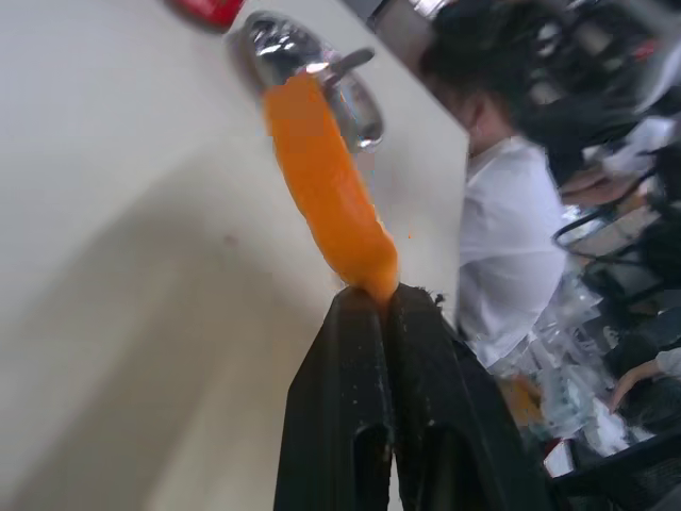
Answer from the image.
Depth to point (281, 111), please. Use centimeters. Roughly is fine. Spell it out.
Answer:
Nine centimetres
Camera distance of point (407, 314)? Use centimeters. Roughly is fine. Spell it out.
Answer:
Seven centimetres
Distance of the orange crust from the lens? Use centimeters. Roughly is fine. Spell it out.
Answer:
Eight centimetres
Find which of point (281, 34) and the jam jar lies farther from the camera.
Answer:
Not in view
